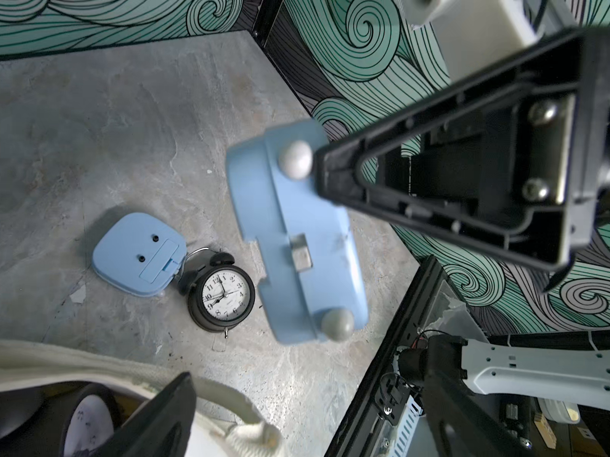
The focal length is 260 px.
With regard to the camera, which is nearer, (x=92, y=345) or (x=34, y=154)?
(x=92, y=345)

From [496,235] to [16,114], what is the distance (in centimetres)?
53.8

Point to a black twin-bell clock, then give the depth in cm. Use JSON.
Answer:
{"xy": [222, 296], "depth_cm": 37.4}

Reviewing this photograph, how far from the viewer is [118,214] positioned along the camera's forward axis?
0.367 meters

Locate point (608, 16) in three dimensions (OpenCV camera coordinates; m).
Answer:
(0.432, -0.283, 0.361)

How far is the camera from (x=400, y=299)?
0.587 meters

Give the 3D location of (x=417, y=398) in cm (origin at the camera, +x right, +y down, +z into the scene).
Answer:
(22.6, 32.0, 50.1)

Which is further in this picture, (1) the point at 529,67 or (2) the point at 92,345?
(2) the point at 92,345

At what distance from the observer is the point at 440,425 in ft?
0.266

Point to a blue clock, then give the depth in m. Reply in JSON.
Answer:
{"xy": [134, 254], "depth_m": 0.330}

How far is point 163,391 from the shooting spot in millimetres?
79

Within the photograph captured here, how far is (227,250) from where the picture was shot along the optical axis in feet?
1.401

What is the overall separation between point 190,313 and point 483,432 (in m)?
0.373

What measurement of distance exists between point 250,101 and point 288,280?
0.547m

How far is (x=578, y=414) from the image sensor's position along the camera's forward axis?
23.05 inches

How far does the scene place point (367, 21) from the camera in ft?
1.775

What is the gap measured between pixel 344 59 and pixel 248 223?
0.638m

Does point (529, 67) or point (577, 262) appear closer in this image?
point (529, 67)

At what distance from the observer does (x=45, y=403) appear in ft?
0.572
